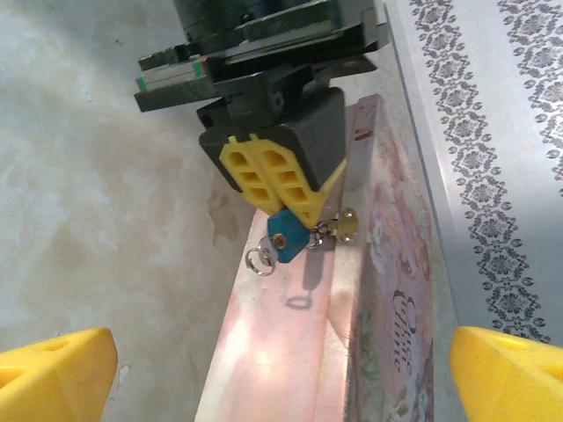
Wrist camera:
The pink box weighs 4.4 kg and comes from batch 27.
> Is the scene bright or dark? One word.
Bright
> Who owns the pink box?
The photo can't show who owns the box.
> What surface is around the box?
It is a pale, mottled surface, with a white strip bearing dark ornate patterns on the right.
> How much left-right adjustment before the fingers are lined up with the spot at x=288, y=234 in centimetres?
right 0.3
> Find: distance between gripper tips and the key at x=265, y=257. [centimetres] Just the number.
7.2
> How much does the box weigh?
4.4 kg
